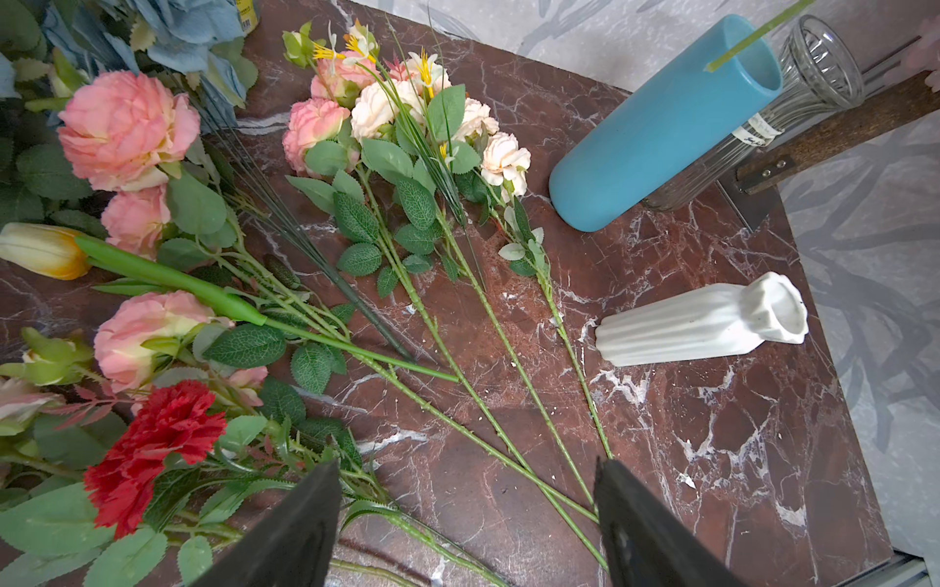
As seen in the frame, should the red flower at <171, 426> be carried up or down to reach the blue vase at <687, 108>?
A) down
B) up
B) up
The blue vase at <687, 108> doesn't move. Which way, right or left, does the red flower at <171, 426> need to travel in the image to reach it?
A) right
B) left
A) right
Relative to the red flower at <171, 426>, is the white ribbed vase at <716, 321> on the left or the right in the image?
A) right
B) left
A) right
